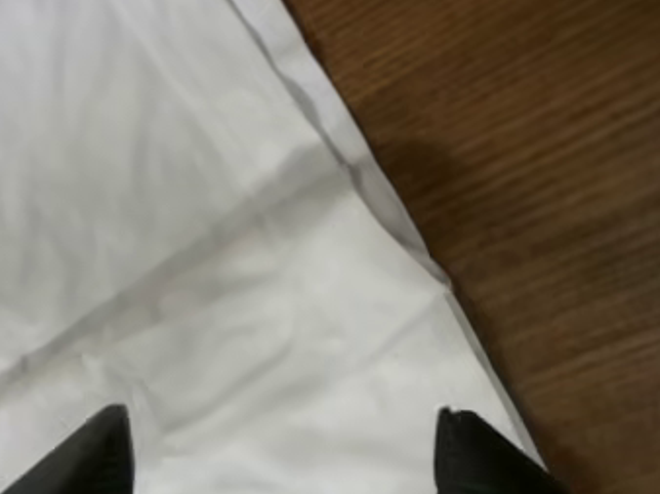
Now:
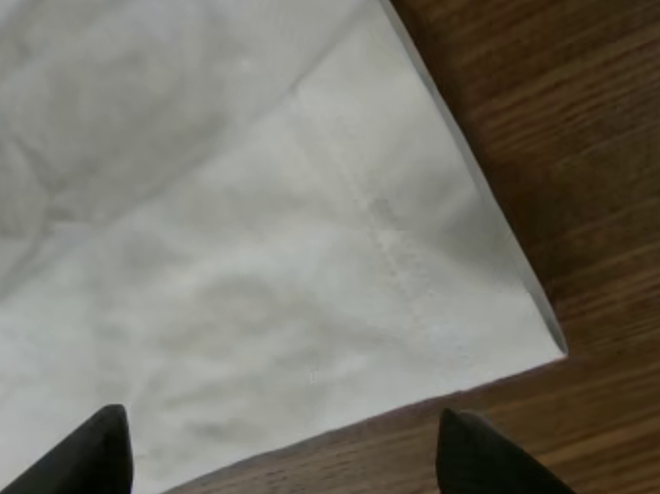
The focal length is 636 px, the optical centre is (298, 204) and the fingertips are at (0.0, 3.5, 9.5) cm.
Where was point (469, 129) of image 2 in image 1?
[516, 397]
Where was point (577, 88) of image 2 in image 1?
[605, 370]
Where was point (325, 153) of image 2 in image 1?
[396, 406]
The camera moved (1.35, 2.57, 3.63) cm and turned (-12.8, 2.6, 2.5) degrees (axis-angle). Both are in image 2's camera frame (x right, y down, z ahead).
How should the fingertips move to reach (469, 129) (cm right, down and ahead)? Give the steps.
Match in image 1: (516, 397)
Lens distortion: small
Without the rotation = (516, 397) rotated by (12.8, -2.6, -2.5) degrees = (481, 239)
Shift in y = 239 − 129 = 110 px
Pixels from centre = 239 − 204 = 35 px
Depth = (focal length × move down − pixels from centre × move ahead) / shift = (636 × 2.57 − 35 × 3.63) / 110 = (1634.52 − 127.05) / 110 = 1507.47 / 110 = 13.7 cm
Right of the camera = (x − centre x) × depth / focal length = (469 − 298) × 13.7 / 636 = 3.7 cm
Down from the camera = (y − centre y) × depth / focal length = (129 − 204) × 13.7 / 636 = -1.6 cm
From the fingertips = (right, down, depth) − fingertips = (3.7, -1.6, 13.7) − (0.0, 3.5, 9.5) = (3.7, -5.1, 4.2) cm
Would the fingertips close on that exact spot? no
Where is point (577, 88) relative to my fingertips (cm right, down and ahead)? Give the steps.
Match in image 1: (605, 370)
Lens distortion: small
Without the rotation = (605, 370) rotated by (12.8, -2.6, -2.5) degrees = (565, 210)
Shift in y = 210 − 88 = 122 px
Pixels from centre = 210 − 204 = 6 px
Depth = (focal length × move down − pixels from centre × move ahead) / shift = (636 × 2.57 − 6 × 3.63) / 122 = (1634.52 − 21.78) / 122 = 1612.74 / 122 = 13.2 cm
Right of the camera = (x − centre x) × depth / focal length = (577 − 298) × 13.2 / 636 = 5.8 cm
Down from the camera = (y − centre y) × depth / focal length = (88 − 204) × 13.2 / 636 = -2.4 cm
From the fingertips = (right, down, depth) − fingertips = (5.8, -2.4, 13.2) − (0.0, 3.5, 9.5) = (5.8, -5.9, 3.7) cm
Would the fingertips close on that exact spot? no
